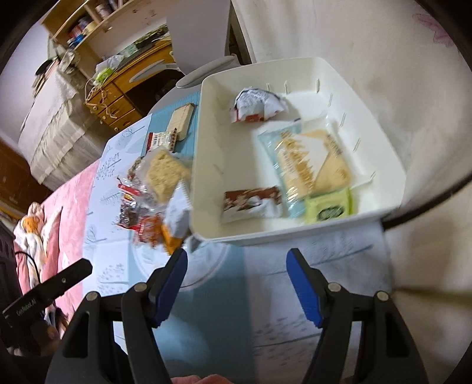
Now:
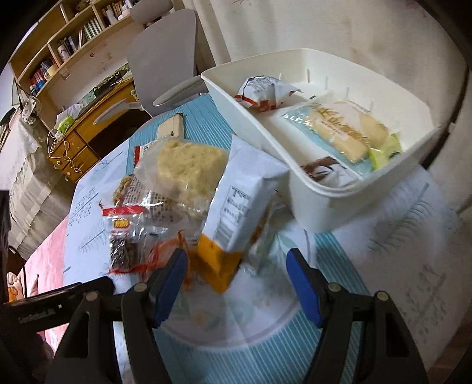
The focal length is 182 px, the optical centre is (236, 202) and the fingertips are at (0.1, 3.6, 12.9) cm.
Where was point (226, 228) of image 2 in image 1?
[171, 225]
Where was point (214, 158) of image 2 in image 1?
[177, 179]
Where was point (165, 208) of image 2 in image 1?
[152, 197]
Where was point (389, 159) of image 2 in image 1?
[322, 212]
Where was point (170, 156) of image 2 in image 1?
[155, 168]
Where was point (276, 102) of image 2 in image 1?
[264, 116]
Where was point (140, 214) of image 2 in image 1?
[139, 195]
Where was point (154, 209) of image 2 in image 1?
[146, 195]
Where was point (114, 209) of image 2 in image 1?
[124, 187]
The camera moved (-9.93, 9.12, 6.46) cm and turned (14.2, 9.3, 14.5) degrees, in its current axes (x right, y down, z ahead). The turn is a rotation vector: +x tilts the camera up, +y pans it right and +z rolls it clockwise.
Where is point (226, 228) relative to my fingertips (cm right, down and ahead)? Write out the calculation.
In image 1: (171, 225)
Lens distortion: too large to triangulate
Depth ≈ 13.7 cm
Right of the camera = (x − centre x) × depth ÷ focal length = (226 − 236) × 13.7 ÷ 182 = -0.8 cm
Down from the camera = (y − centre y) × depth ÷ focal length = (228 − 202) × 13.7 ÷ 182 = 2.0 cm
Offset = (right, down, depth) − fingertips = (-0.8, 2.0, 13.7) − (0.1, 3.6, 12.9) = (-0.9, -1.6, 0.8) cm
Would closing now pinch that exact spot? maybe
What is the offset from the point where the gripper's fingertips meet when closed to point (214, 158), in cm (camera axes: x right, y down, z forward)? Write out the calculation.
In image 1: (177, 179)
Lens distortion: small
Corrected for the turn = (177, 179) rotated by (-14.2, -9.3, -14.5) degrees = (143, 245)
Shift in y = 245 − 158 = 87 px
Pixels from centre = 245 − 202 = 43 px
Depth = (focal length × move down − pixels from centre × move ahead) ÷ shift = (182 × 9.12 − 43 × 6.46) ÷ 87 = (1659.84 − 277.78) ÷ 87 = 1382.06 ÷ 87 = 15.9 cm
Right of the camera ≈ -2.0 cm
Down from the camera ≈ -4.0 cm
Offset = (right, down, depth) − fingertips = (-2.0, -4.0, 15.9) − (0.1, 3.6, 12.9) = (-2.1, -7.6, 3.0) cm
Would closing now pinch that exact spot? no
